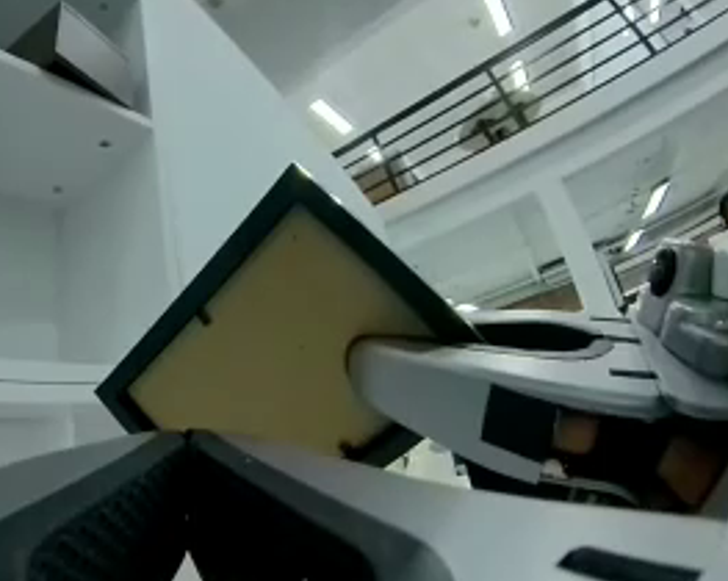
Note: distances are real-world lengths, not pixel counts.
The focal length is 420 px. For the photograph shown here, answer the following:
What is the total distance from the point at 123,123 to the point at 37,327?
34.9 centimetres

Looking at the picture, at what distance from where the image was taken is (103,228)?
52.0 centimetres

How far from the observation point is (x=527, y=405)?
0.14 meters

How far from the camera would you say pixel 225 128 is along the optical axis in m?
1.29

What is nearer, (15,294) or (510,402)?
(510,402)

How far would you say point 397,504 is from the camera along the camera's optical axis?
0.08m

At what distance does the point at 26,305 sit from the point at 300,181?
578 millimetres

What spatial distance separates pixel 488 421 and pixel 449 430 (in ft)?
0.05

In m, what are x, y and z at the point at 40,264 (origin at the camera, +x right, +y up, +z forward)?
(-0.503, 0.029, 0.526)

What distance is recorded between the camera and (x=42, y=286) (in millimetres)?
524

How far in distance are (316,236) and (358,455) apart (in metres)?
0.10

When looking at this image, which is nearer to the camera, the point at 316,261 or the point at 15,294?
the point at 316,261

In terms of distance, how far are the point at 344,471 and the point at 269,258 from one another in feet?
0.34

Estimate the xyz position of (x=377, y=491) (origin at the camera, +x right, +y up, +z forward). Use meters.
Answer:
(0.004, -0.040, 0.085)

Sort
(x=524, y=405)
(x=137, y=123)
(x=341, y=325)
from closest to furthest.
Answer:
(x=524, y=405) → (x=341, y=325) → (x=137, y=123)

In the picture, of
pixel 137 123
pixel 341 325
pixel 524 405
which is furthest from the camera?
pixel 137 123

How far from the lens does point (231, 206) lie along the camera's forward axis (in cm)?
114.5

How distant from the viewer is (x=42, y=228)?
54.2 cm

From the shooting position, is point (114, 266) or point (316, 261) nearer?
point (316, 261)

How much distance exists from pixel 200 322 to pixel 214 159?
1.11 m

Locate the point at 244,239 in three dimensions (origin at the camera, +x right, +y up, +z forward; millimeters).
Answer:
(-49, 21, 170)

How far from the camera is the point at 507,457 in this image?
139 mm

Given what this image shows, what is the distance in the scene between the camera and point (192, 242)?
0.93 meters
